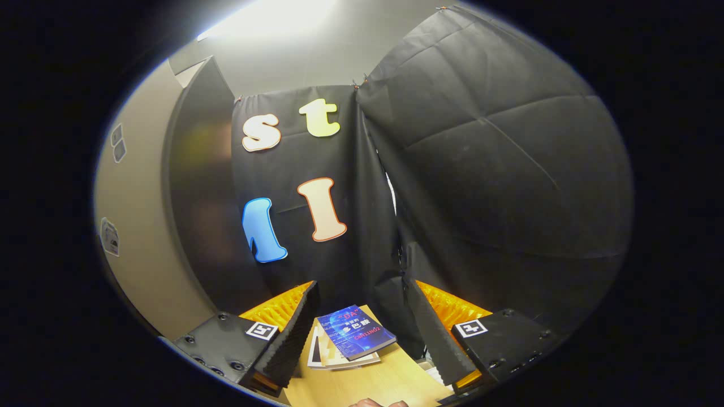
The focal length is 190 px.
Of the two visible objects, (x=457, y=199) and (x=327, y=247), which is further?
(x=327, y=247)

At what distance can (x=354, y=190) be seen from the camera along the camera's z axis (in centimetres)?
90.1

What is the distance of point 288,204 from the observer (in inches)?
29.84

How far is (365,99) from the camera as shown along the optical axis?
818mm

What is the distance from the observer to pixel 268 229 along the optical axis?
0.677 metres

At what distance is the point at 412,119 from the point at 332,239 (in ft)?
2.219

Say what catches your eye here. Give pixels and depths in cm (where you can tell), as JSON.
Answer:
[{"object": "wooden table", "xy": [362, 385]}, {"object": "blue book", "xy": [356, 332], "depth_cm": 44.8}]

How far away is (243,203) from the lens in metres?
0.667

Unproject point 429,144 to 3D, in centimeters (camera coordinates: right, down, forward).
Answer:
(20.7, -22.3, 50.9)

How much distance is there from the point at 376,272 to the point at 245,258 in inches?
25.50

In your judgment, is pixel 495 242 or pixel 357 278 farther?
pixel 357 278

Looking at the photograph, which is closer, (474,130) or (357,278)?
(474,130)

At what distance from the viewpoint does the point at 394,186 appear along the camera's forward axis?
824 millimetres

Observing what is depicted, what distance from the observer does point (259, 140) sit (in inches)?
27.62

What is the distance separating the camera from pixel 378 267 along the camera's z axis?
879mm

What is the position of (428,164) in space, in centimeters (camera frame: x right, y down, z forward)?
(21.2, -16.0, 54.8)

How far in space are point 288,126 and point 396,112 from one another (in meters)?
0.531

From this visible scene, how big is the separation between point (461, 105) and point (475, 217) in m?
0.347
